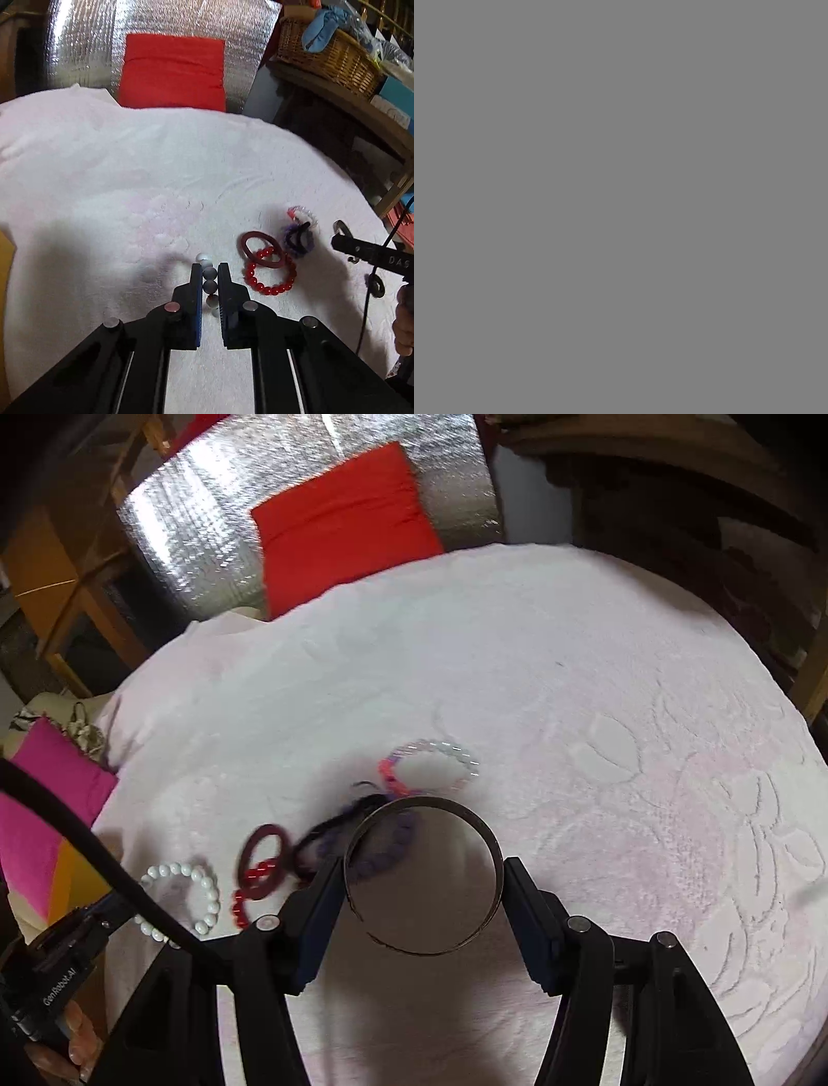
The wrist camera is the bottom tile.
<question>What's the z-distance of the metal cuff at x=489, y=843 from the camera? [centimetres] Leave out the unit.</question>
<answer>11.5</answer>
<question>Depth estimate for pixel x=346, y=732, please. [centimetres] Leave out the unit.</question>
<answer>23.9</answer>
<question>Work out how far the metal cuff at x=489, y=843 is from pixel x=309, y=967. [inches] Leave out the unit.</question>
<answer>3.0</answer>
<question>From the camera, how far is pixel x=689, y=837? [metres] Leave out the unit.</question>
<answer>0.130</answer>
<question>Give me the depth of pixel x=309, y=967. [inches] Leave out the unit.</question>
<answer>2.8</answer>
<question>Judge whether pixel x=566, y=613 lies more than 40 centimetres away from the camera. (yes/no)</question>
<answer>no</answer>
